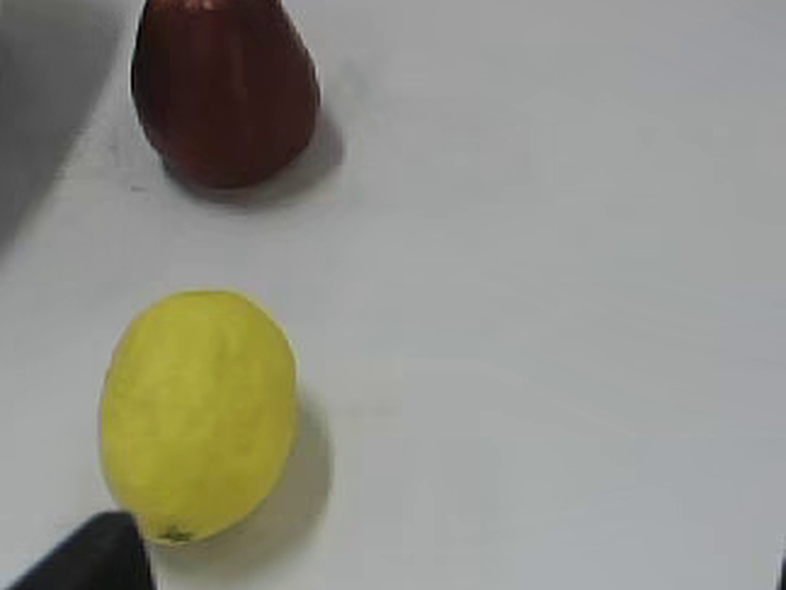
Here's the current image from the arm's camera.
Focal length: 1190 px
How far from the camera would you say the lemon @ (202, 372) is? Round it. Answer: 34 centimetres
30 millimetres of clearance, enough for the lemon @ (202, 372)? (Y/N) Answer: N
